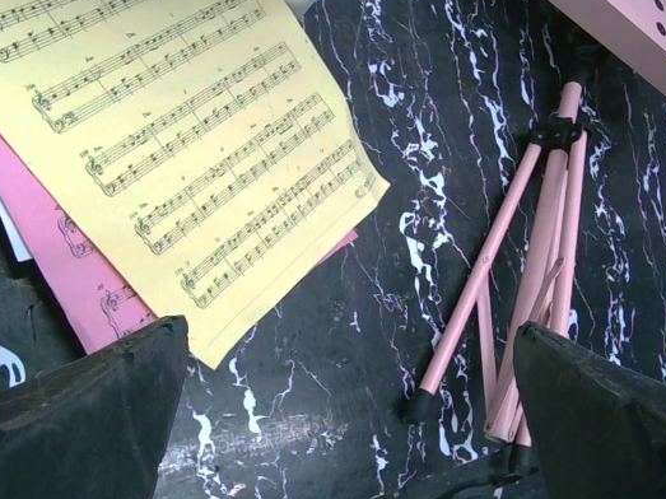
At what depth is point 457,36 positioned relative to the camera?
534 millimetres

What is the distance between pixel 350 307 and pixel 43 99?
24.2 centimetres

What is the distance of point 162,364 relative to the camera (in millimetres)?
132

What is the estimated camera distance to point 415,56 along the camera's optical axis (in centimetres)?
49.9

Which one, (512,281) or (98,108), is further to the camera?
(512,281)

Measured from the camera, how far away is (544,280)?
446 mm

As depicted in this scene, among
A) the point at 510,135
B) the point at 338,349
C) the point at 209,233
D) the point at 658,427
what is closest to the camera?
the point at 658,427

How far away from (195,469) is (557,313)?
0.978 feet

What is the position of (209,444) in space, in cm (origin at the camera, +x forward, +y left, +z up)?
(35.1, 7.9, -12.5)

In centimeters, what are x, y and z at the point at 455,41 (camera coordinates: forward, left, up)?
(52.9, -11.8, 20.1)

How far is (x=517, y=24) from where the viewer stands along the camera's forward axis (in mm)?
585

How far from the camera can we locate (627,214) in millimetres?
634

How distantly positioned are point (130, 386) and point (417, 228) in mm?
374

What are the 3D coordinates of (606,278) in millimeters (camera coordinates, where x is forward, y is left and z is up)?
(594, -303, -32)

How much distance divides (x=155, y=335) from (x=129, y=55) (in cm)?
25.1

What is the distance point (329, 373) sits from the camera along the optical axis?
15.86 inches

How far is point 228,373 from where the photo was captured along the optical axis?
0.365 metres

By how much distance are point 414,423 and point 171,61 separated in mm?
308

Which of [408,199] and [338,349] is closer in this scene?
[338,349]

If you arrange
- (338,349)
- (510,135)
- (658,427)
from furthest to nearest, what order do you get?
(510,135) → (338,349) → (658,427)

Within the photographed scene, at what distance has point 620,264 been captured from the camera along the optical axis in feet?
2.007

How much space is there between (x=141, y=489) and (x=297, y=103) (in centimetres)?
31.2

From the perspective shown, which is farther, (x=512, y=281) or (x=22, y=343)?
(x=512, y=281)
